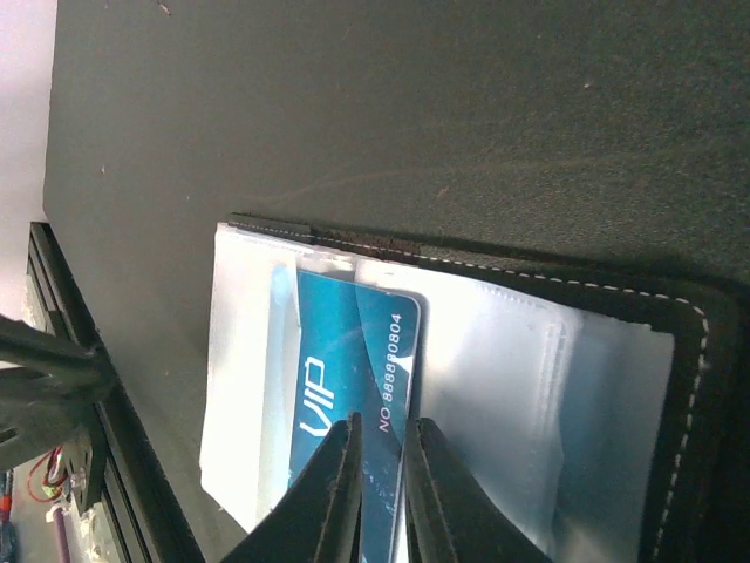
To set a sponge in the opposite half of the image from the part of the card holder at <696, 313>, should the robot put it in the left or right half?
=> Left.
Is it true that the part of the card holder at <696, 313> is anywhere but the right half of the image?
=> No.
